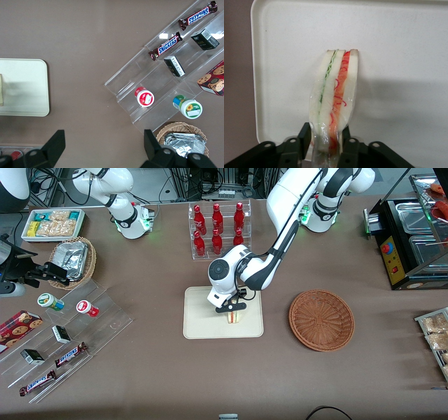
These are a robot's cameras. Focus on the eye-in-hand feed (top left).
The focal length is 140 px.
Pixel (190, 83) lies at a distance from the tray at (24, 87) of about 683 millimeters.
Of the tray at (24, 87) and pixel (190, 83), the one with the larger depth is the tray at (24, 87).
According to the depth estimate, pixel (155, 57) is 516 millimeters from the camera.
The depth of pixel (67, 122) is 639 millimeters.
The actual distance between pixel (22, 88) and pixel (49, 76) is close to 134 millimeters.
